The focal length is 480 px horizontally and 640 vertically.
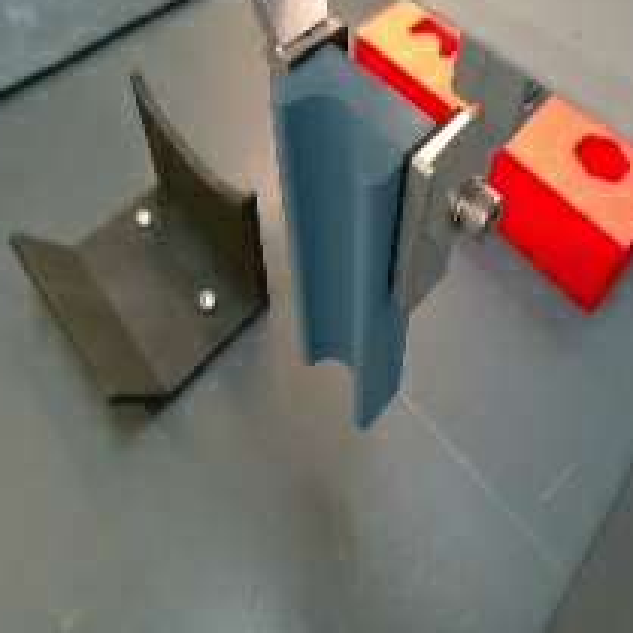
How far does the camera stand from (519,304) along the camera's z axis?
1.023 feet

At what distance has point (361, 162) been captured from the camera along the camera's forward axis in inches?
4.35

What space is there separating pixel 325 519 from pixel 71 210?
255 mm

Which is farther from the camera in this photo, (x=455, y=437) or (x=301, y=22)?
(x=455, y=437)

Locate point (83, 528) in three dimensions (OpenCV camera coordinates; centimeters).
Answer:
(-12.2, 8.4, 25.0)

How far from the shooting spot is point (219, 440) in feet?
0.891

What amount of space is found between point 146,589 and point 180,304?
0.128 metres

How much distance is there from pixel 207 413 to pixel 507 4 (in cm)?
24.4

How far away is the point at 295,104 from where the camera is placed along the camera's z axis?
12.3cm

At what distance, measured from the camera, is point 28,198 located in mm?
361

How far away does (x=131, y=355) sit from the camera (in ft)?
0.920

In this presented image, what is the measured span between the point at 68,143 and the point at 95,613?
282 millimetres

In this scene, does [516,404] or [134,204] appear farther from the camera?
[134,204]

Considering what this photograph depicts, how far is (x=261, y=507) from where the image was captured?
9.99 inches

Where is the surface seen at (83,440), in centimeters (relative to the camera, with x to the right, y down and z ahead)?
(-13.3, 5.3, 27.2)

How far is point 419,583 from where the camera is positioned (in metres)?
0.235

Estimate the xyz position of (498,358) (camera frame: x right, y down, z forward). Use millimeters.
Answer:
(114, 20, 294)

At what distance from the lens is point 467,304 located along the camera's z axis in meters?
0.312

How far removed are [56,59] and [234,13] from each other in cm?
16.8

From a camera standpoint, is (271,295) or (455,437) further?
(271,295)

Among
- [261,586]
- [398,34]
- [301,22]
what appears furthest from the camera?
[398,34]

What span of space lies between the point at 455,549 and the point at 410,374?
81 millimetres

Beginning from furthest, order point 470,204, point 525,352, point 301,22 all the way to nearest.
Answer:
point 525,352
point 301,22
point 470,204
